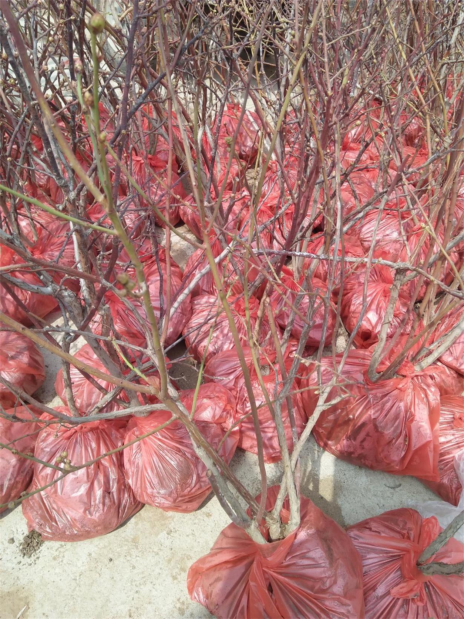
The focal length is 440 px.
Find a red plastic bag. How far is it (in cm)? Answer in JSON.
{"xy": [379, 417], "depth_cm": 88.2}
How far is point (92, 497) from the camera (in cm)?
83.3
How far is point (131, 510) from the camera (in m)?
0.88
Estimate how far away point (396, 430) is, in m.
0.88
